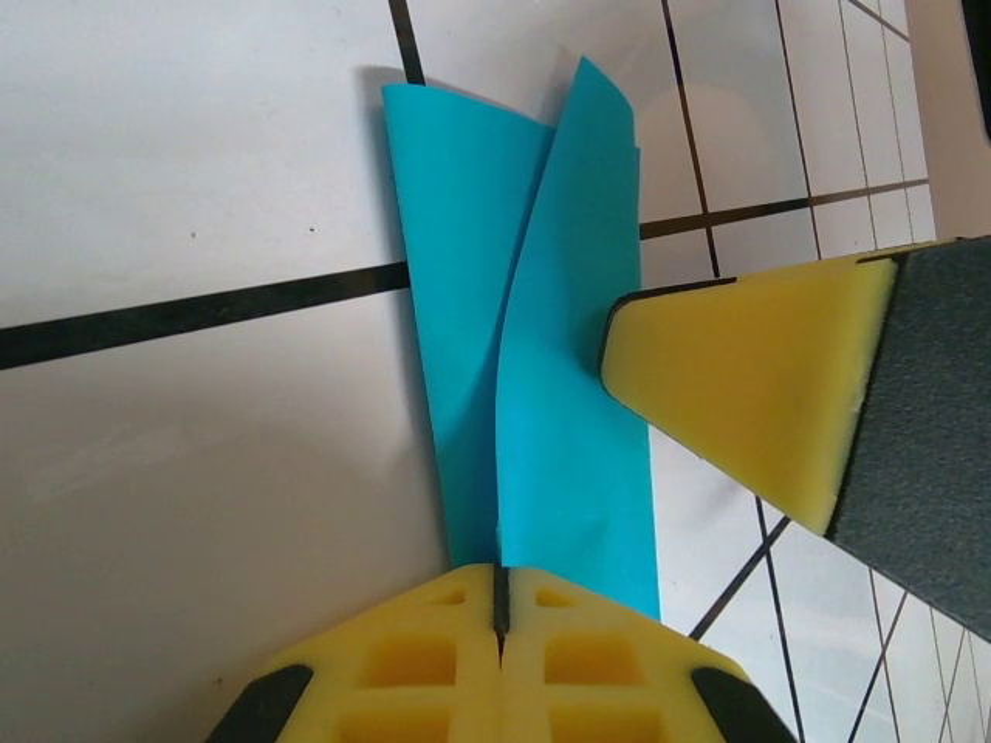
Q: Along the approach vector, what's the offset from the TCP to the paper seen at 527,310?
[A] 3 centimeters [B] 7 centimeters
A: A
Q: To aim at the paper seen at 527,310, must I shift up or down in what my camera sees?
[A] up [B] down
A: A
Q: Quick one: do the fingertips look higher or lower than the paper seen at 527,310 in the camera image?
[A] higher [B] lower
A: B
